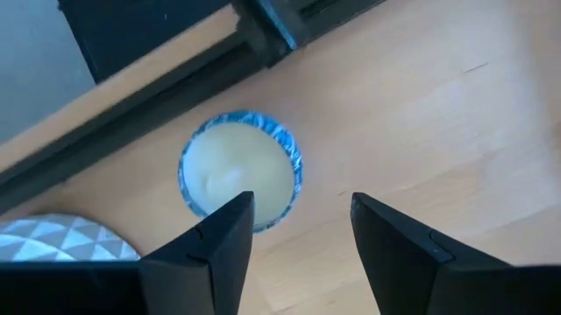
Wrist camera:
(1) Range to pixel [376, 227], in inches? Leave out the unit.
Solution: 3.3
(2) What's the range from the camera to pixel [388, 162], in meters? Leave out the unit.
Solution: 0.166
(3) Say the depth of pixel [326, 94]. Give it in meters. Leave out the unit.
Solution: 0.159
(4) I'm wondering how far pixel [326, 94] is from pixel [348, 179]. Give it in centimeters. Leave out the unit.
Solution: 5.2
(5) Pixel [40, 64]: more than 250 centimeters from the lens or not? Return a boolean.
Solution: false
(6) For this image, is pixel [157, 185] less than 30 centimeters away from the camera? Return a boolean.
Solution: true
